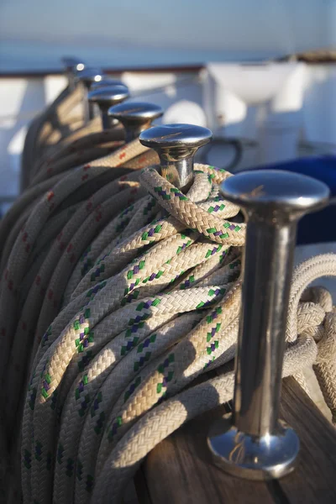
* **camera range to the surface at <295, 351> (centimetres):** 60.9
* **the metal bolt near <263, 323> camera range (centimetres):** 51.0
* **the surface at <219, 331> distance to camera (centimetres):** 58.8
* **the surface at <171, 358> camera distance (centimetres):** 57.3
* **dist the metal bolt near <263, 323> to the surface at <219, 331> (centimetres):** 8.1
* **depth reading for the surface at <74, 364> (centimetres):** 60.7
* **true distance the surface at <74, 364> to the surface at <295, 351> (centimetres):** 14.5
